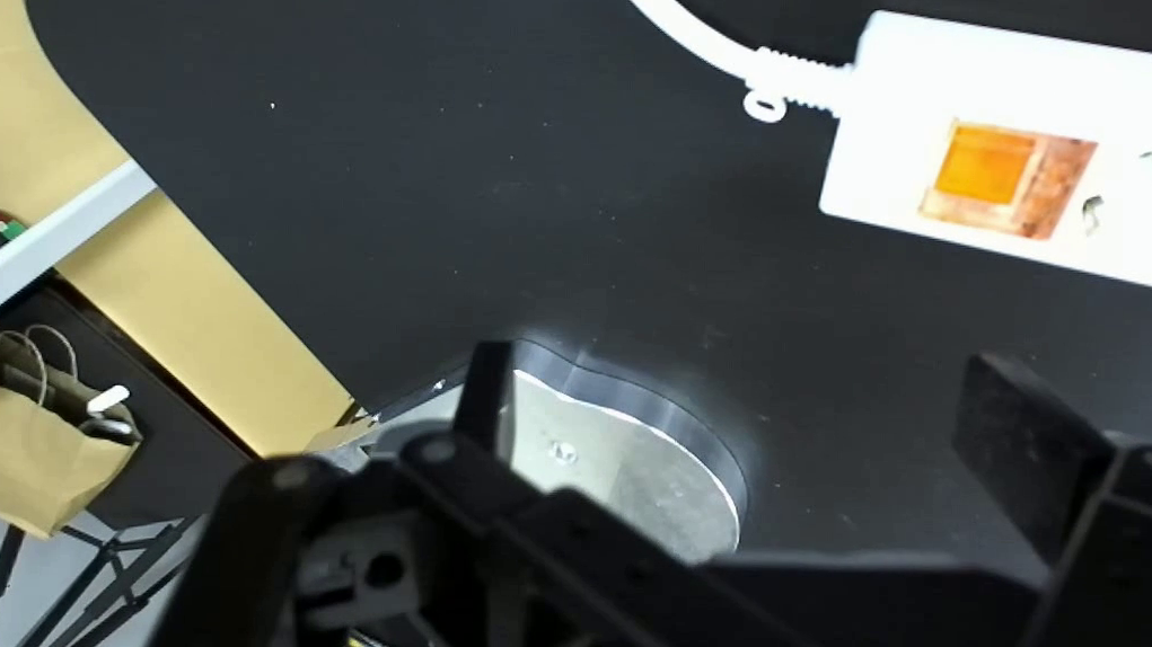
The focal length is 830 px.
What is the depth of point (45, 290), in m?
1.057
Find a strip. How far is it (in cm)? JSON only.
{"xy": [1101, 98], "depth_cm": 20.8}
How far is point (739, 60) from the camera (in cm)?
25.3
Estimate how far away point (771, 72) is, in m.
0.250
